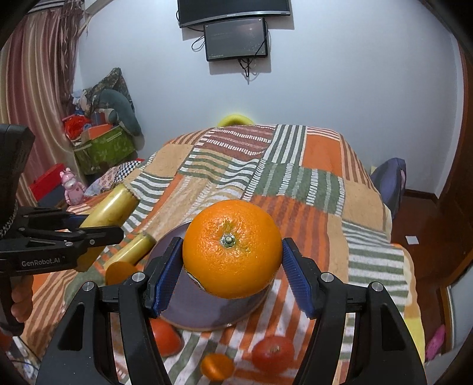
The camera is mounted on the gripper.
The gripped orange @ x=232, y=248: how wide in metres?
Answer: About 0.058 meters.
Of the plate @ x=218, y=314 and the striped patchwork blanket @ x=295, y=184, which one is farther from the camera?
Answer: The more distant is the striped patchwork blanket.
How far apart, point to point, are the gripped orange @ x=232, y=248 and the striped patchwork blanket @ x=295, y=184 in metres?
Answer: About 0.325 meters, straight-line.
